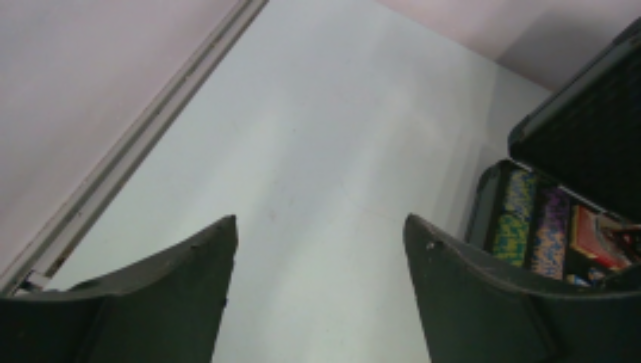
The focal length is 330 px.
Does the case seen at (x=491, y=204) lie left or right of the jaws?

Right

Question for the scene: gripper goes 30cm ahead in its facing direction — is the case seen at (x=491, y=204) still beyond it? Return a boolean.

False

